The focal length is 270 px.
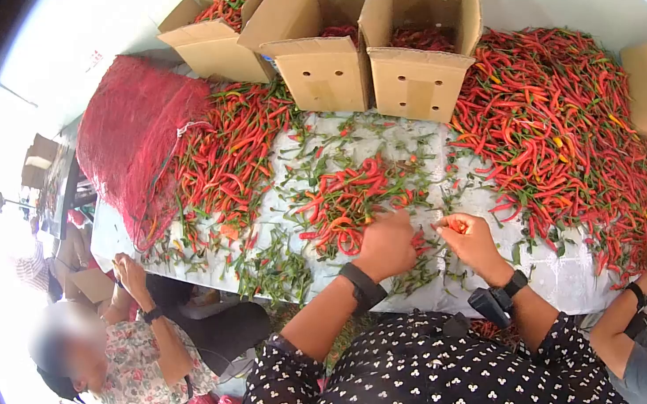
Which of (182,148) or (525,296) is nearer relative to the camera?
(525,296)

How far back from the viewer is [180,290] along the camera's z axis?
0.965m

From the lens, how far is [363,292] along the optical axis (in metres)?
0.366

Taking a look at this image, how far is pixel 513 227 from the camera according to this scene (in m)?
0.431

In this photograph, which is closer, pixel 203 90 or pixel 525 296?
pixel 525 296

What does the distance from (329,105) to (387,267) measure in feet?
1.142

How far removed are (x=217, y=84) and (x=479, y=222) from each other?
717 millimetres

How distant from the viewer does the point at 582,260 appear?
1.210 ft

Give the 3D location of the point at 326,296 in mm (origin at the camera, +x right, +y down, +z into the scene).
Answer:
(1, 128, 356)

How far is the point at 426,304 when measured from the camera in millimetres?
439

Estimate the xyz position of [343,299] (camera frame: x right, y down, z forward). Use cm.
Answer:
(2.4, 13.2, 35.3)

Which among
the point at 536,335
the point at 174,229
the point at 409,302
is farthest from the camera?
the point at 174,229

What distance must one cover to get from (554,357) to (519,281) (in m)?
0.125

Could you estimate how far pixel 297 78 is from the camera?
469 millimetres

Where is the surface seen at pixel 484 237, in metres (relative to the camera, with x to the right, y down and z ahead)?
(0.229, 0.049, 0.338)

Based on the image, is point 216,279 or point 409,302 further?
point 216,279

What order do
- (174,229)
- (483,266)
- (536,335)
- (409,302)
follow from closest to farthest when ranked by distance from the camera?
(536,335)
(483,266)
(409,302)
(174,229)

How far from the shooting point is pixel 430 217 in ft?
1.540

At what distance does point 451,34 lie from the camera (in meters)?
0.514

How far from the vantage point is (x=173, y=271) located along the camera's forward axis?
0.590m

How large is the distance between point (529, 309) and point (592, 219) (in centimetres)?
34.7

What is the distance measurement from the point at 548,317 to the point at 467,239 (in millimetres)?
167

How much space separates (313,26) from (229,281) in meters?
0.567
